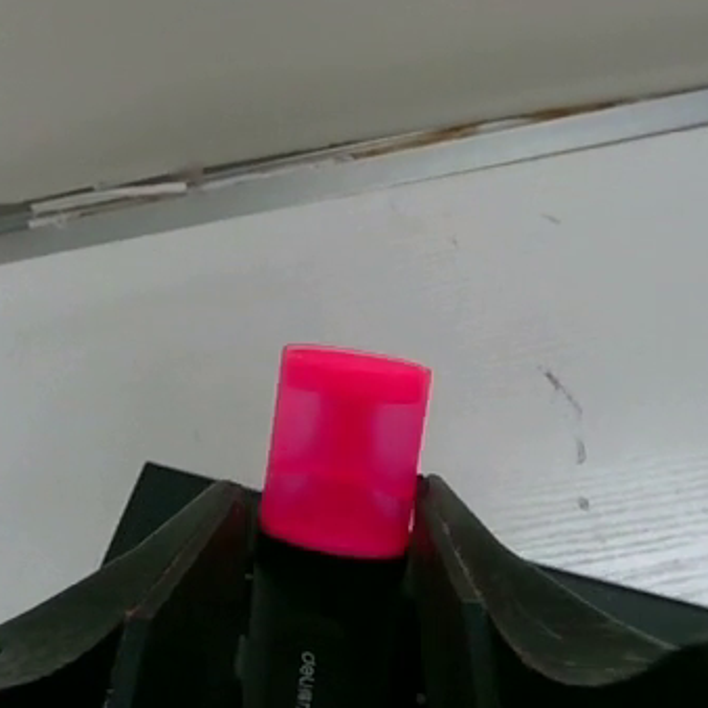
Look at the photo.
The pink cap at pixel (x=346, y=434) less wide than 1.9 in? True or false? true
